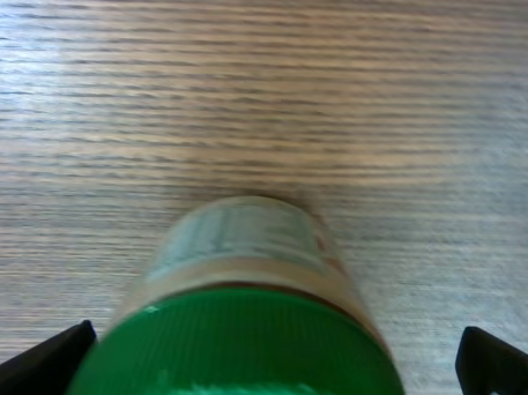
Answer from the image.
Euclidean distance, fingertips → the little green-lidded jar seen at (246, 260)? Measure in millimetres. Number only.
29

